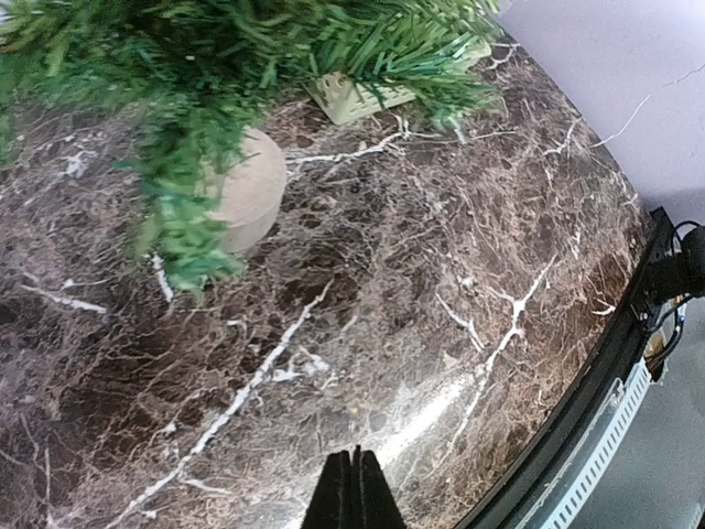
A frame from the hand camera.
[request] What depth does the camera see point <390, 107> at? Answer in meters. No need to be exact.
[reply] 0.40
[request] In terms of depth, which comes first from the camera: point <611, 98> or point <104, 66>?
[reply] point <104, 66>
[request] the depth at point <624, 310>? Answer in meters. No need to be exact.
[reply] 0.41
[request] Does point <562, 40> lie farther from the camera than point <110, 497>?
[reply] Yes
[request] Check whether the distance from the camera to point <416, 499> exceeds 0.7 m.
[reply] No
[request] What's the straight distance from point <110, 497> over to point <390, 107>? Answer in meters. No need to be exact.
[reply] 0.46
